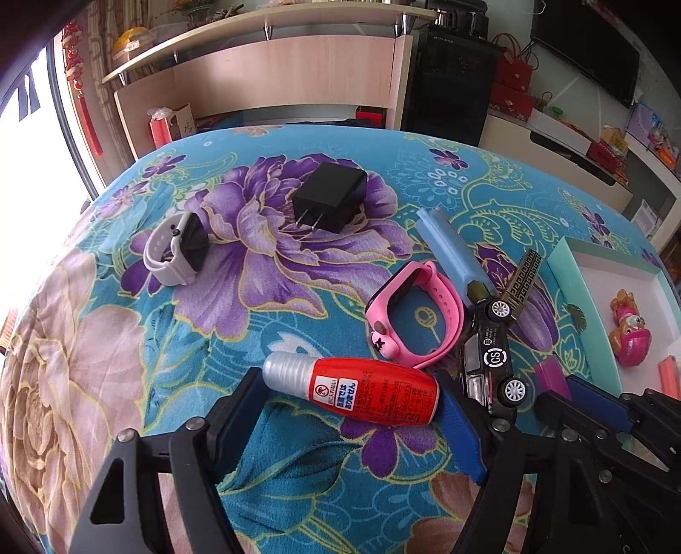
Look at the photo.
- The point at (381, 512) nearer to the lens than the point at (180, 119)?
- yes
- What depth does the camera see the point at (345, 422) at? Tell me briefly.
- Roughly 4.3 in from the viewpoint.
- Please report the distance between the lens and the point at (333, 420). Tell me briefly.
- Maybe 4.4 in.
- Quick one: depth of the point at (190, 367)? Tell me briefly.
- Around 4.7 in.
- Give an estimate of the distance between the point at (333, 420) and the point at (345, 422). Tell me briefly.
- That's roughly 0.2 in.
